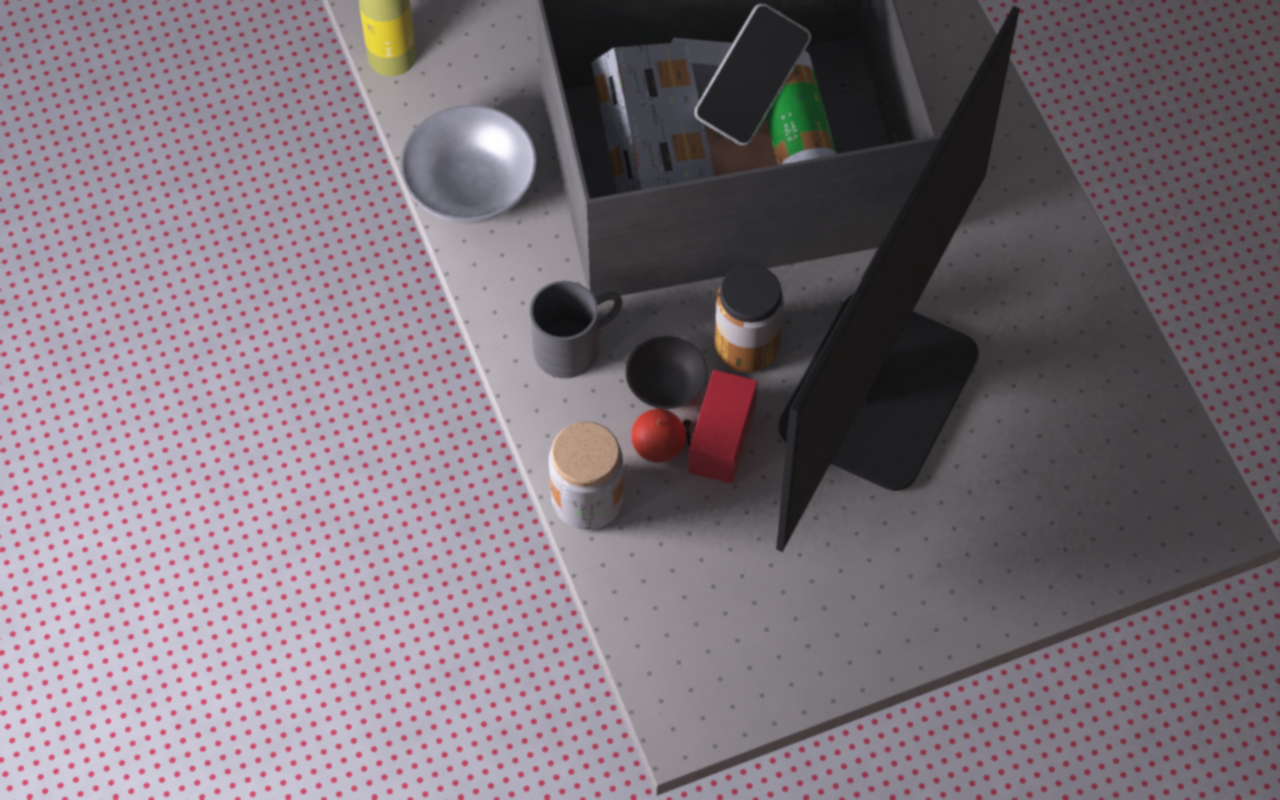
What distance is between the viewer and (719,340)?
3.134 metres

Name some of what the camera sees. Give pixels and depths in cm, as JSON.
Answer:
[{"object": "box", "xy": [722, 426], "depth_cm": 306.3}, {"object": "phone", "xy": [752, 74], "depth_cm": 312.1}]

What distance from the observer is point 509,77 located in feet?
11.011

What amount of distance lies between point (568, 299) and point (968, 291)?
47.2 cm

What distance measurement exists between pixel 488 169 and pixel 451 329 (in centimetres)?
78.1

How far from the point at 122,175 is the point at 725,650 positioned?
62.36 inches

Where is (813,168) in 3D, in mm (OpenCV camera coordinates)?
(193, -258, 3052)

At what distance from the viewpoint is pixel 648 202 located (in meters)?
3.042

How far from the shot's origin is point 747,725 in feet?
9.737

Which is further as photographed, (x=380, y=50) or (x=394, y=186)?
(x=394, y=186)

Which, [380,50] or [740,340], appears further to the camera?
[380,50]

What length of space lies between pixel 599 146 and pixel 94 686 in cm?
110.5

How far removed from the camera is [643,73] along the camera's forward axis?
310.3 cm

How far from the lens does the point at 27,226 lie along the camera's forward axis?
4.130 meters

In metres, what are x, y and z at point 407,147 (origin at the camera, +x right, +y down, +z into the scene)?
(-0.276, -0.299, 3.251)

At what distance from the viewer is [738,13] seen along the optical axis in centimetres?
328.0

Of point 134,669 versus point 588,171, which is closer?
point 588,171

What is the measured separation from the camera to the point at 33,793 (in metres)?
3.717
